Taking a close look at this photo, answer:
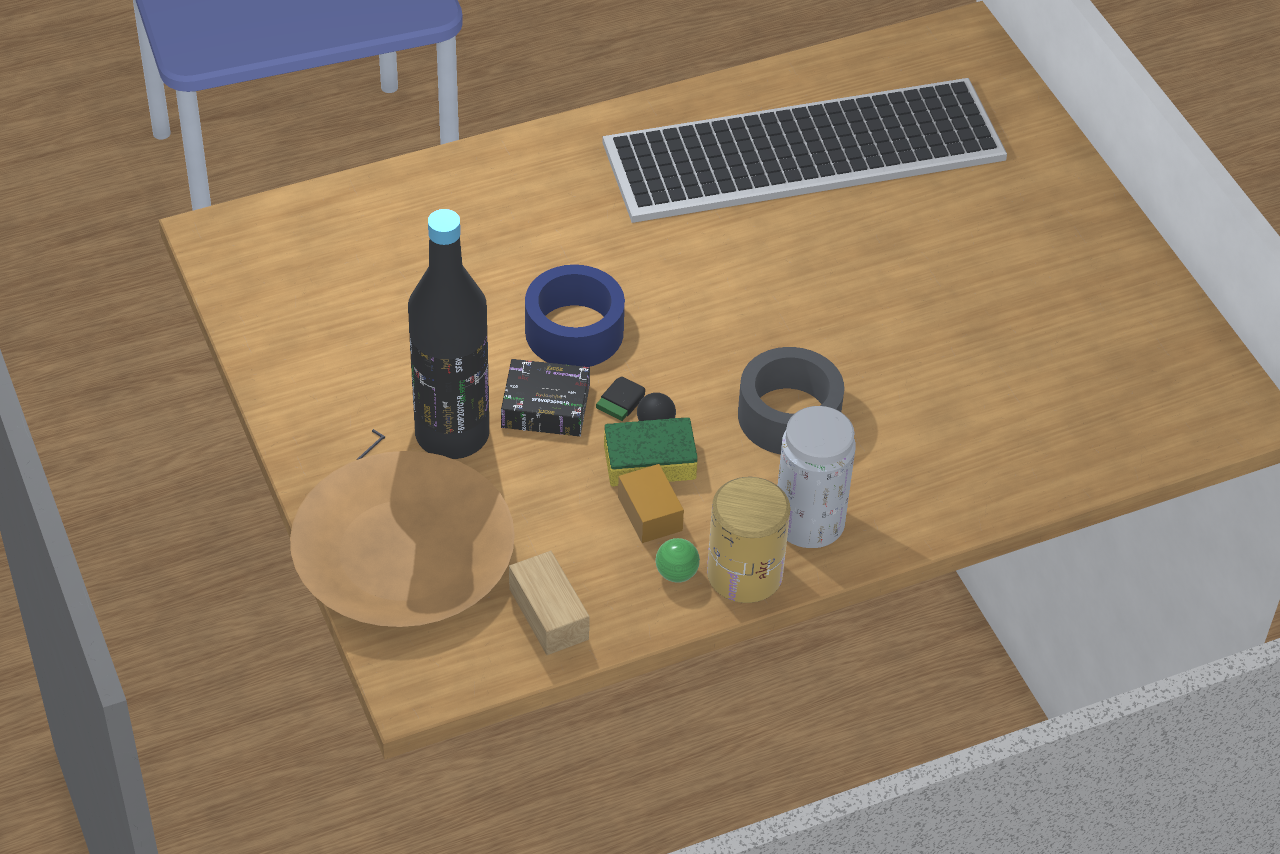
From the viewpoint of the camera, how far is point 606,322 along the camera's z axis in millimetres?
2733

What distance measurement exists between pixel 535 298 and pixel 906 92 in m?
0.551

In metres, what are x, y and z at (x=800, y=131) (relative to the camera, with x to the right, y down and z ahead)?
(0.180, -0.332, 2.978)

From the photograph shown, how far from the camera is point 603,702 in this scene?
3.585 metres

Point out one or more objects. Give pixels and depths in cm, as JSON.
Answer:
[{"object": "bottle", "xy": [449, 348], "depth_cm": 254.4}, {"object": "sponge", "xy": [651, 448], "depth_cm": 264.3}]

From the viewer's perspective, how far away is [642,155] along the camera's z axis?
2.942 meters

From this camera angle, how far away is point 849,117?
299.1 cm

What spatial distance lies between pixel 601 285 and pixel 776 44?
1787 millimetres

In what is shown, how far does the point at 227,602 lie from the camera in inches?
144.75

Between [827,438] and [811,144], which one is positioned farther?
[811,144]

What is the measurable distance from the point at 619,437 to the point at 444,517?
7.59 inches

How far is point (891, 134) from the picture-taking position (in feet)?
9.758

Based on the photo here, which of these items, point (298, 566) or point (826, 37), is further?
point (826, 37)

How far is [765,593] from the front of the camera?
255.4 cm

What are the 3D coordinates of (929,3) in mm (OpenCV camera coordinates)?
(497, -727, 4548)

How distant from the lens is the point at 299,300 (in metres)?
2.806

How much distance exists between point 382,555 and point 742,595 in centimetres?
35.3

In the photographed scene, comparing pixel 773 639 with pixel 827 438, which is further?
pixel 773 639
